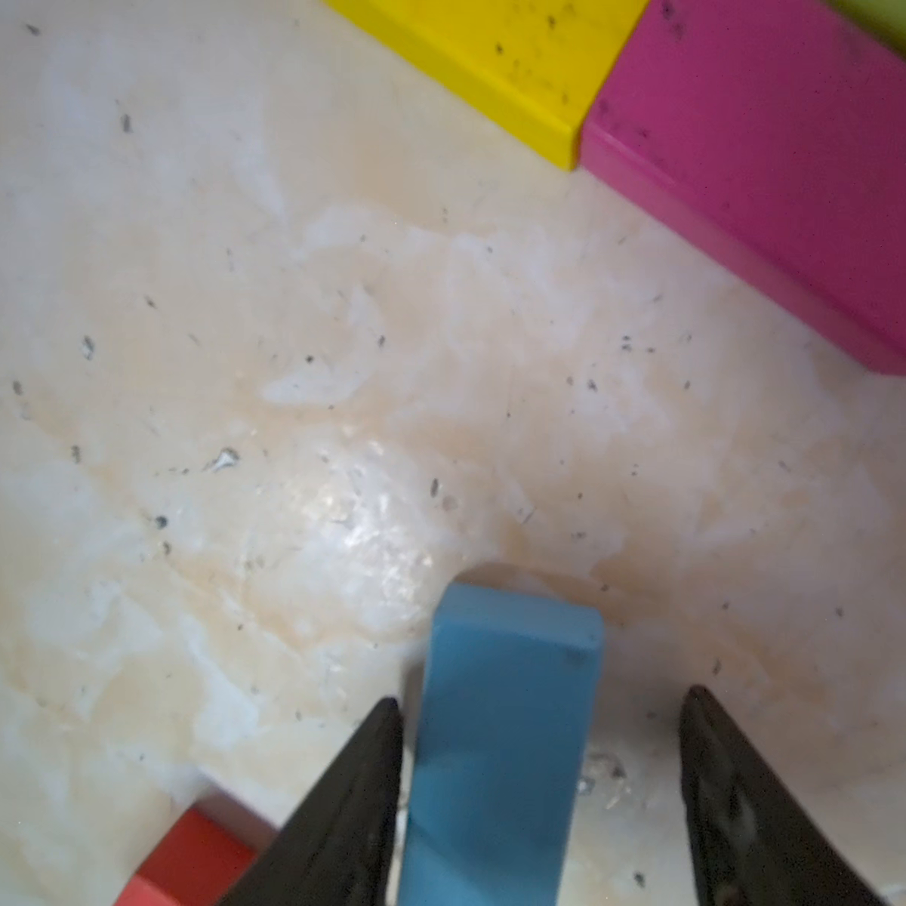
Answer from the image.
> Rotating the image by a half turn, which half holds the pink block located at (818,180), right or left?
1: right 2: left
2
> If this photo were printed and then turned round through a full circle, which side would the pink block located at (818,180) be on, left or right?
1: left 2: right
2
